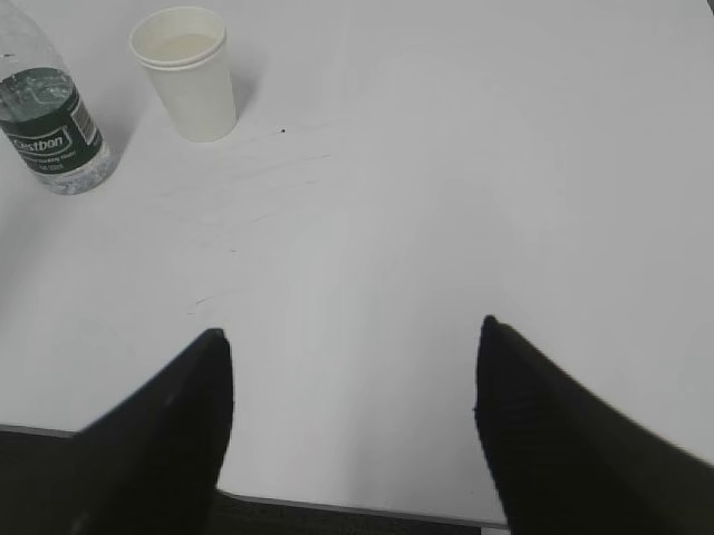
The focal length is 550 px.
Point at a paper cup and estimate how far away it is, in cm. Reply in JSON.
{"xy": [176, 44], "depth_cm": 43.5}
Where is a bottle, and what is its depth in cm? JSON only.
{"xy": [48, 125], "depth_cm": 37.6}
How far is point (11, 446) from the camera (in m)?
0.328
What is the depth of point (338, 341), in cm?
36.1
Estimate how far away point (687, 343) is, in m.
0.356
